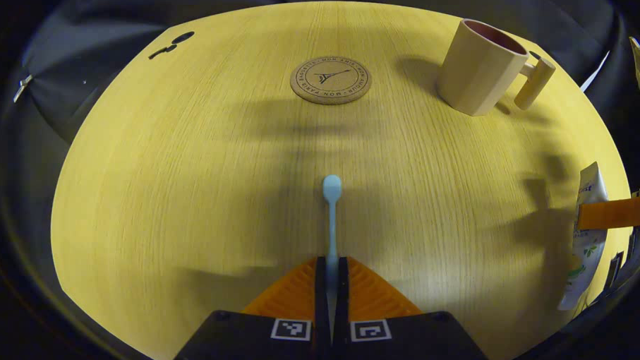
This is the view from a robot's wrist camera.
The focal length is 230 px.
The range offset of the spot at pixel (395, 71) beyond the spot at pixel (312, 304) is 14.3 cm.
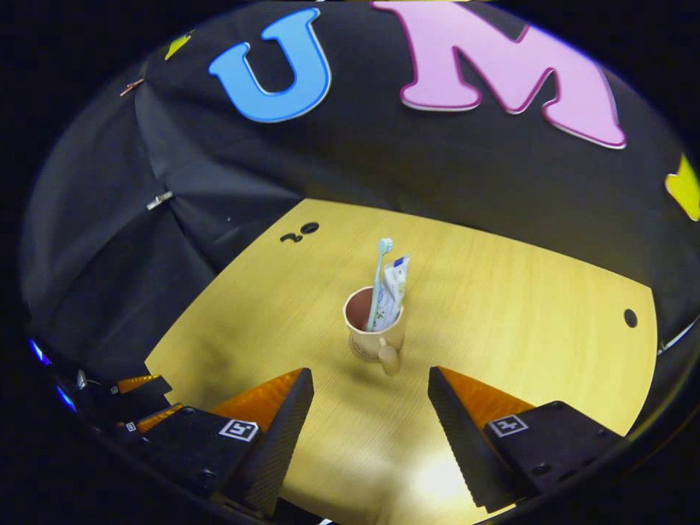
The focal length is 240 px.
The range offset of the spot at pixel (338, 357) beyond the spot at pixel (412, 399) is 8.5 cm.
